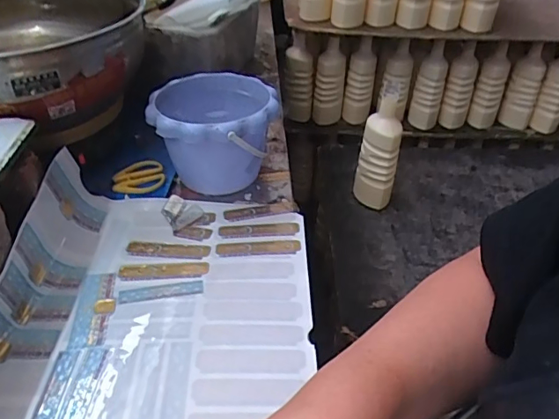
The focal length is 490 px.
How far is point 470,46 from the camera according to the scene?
1249 mm

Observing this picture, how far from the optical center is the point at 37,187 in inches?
19.11

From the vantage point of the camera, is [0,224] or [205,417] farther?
[0,224]

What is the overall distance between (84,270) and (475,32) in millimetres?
1104

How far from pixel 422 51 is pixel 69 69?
931 millimetres

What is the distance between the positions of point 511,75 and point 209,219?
106.4cm

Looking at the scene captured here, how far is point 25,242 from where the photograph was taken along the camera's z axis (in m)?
0.47

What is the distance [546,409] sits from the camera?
22.2 centimetres

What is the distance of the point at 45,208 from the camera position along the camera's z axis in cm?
49.9

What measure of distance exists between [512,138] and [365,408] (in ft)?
4.20

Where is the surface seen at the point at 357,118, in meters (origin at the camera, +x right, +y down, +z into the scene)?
(0.217, -0.252, 1.361)

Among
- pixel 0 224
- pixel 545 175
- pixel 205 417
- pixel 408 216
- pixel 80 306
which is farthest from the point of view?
pixel 545 175

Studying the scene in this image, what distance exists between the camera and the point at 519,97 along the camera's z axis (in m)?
1.32

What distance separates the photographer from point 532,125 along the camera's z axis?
4.428ft

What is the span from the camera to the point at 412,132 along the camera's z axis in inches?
51.98

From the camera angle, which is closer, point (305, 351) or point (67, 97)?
point (305, 351)

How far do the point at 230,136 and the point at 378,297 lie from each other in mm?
428

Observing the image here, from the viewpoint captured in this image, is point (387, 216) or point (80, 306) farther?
point (387, 216)

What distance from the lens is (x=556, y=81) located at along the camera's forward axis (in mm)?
1302

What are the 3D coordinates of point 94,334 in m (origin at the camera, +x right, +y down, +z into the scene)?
(-0.168, 0.114, 0.448)

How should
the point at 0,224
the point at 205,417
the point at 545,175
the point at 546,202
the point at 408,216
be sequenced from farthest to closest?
the point at 545,175 > the point at 408,216 > the point at 0,224 > the point at 205,417 > the point at 546,202

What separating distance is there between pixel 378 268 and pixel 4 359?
2.003 ft

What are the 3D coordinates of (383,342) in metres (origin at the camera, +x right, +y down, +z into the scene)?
(0.063, 0.081, 0.301)
